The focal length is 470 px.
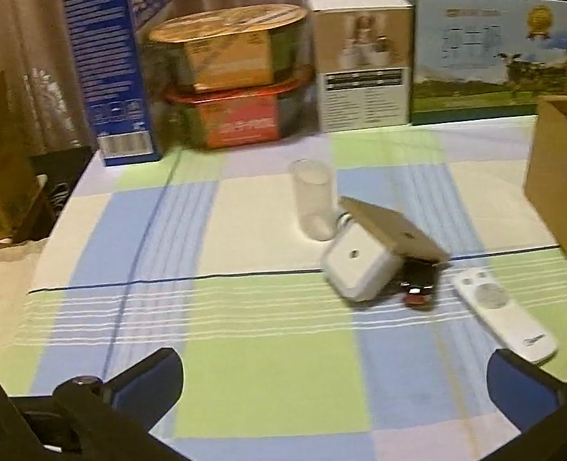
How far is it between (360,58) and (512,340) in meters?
0.422

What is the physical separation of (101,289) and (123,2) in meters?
0.342

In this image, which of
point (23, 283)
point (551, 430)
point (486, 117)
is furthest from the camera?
point (23, 283)

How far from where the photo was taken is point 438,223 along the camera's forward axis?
1.589 ft

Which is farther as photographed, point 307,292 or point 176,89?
point 176,89

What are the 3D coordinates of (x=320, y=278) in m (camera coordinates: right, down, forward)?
(0.035, 0.045, 0.443)

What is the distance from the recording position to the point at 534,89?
2.079 ft

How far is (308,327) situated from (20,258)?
33.78 inches

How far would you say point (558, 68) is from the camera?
611 millimetres

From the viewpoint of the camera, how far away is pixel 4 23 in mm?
1390

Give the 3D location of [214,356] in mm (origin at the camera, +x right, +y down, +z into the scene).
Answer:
(-59, 106, 381)

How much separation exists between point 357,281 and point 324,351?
0.224 ft

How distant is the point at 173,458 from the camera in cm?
6.8

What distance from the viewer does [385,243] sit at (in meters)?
0.394

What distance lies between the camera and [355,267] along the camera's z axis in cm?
40.6

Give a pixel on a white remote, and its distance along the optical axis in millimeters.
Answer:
[504,313], 362 millimeters

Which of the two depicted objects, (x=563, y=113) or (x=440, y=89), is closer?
(x=563, y=113)

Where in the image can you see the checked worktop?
[260,381]

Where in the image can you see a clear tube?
(313, 206)

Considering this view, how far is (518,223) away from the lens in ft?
1.545
